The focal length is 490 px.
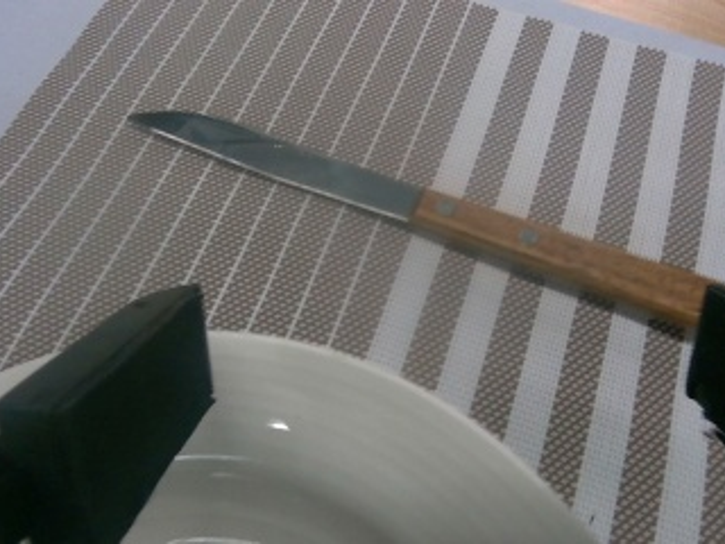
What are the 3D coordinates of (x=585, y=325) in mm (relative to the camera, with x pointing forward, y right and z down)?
(146, 69, 16)

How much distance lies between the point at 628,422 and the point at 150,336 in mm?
128

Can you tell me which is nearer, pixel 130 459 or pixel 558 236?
pixel 130 459

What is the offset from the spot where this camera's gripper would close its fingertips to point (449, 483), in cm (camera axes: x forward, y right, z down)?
(-0.6, 0.1, 3.9)

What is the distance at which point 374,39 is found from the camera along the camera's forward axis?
192 mm

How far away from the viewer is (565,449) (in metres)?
0.134

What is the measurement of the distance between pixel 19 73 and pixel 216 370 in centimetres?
15.8

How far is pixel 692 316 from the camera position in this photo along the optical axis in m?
0.135

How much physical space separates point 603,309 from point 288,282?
99 mm

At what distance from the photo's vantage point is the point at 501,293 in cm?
15.2

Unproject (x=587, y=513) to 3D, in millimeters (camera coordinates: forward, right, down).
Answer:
(128, 61, 65)

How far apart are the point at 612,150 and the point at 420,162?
0.069m

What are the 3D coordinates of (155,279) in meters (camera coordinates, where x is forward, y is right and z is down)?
(0.161, -0.065, 0.002)

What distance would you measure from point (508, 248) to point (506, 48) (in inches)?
3.56

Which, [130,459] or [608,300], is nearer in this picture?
[130,459]

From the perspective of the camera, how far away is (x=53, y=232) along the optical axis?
170 mm

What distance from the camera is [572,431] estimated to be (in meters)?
0.136

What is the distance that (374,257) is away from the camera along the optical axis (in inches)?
6.25

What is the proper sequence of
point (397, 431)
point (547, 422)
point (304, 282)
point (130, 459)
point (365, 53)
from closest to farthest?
1. point (130, 459)
2. point (397, 431)
3. point (547, 422)
4. point (304, 282)
5. point (365, 53)

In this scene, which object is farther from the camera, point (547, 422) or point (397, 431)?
point (547, 422)

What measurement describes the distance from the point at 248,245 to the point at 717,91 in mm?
182

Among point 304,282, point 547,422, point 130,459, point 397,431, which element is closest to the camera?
point 130,459

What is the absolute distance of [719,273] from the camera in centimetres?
15.0

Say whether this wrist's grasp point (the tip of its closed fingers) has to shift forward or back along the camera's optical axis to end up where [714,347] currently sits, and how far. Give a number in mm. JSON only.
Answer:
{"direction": "back", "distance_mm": 32}

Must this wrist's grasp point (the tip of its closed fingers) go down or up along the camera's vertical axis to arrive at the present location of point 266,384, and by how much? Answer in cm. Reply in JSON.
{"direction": "down", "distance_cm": 1.9}

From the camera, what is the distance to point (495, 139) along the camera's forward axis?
0.172 metres

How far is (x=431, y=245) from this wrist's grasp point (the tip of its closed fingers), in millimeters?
50
